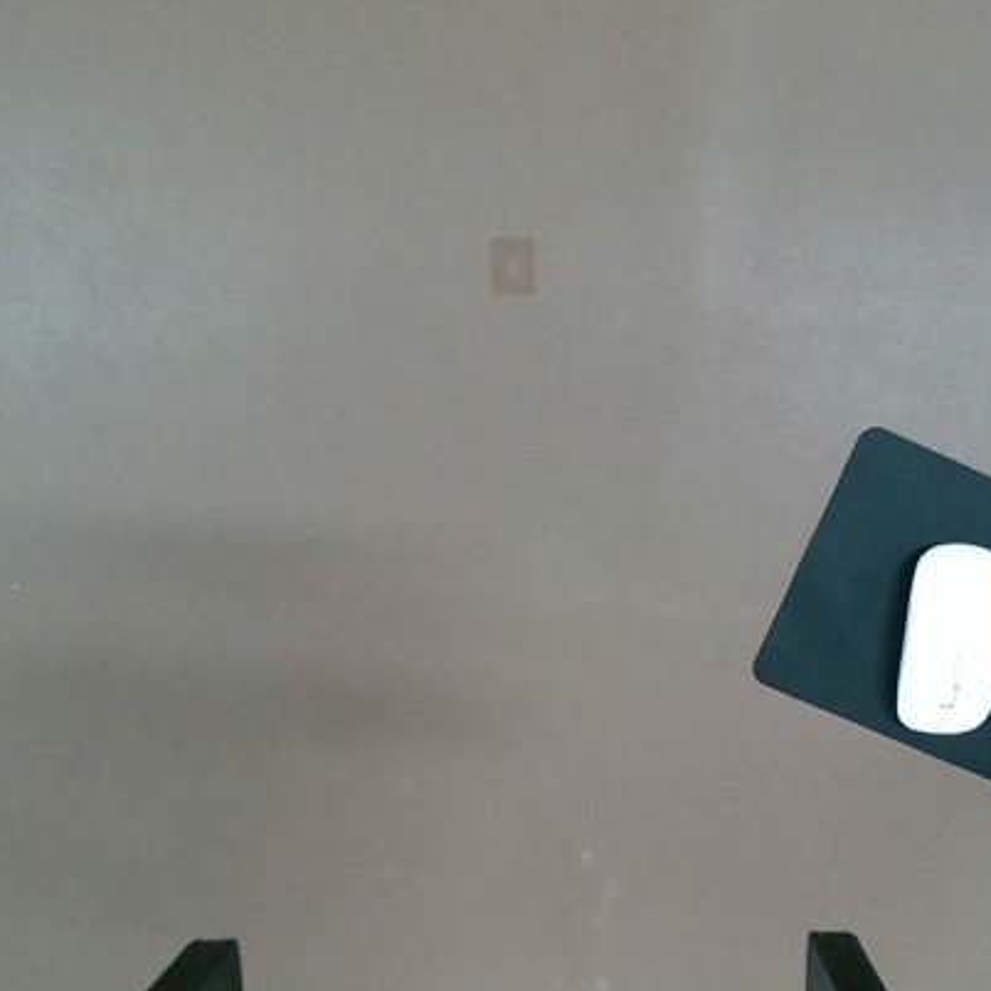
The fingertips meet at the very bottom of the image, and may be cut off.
From the tips of the fingers, how far is it to the mouse?
43.8 centimeters

